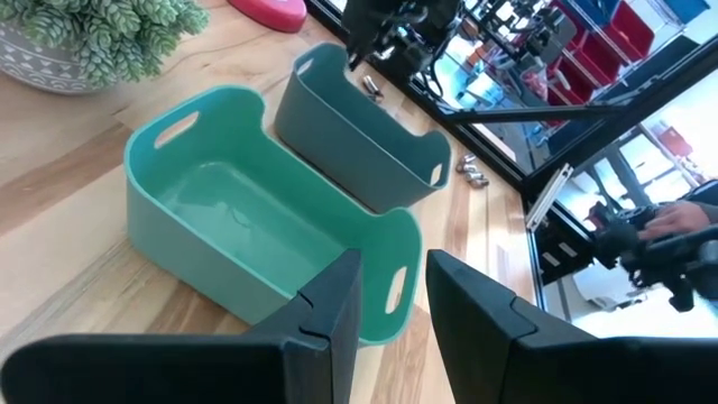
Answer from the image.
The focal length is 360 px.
- How far is it from the fingertips to the lighter bin near (146, 202)?
[A] 10 inches
[B] 6 inches
[C] 16 inches
- [B] 6 inches
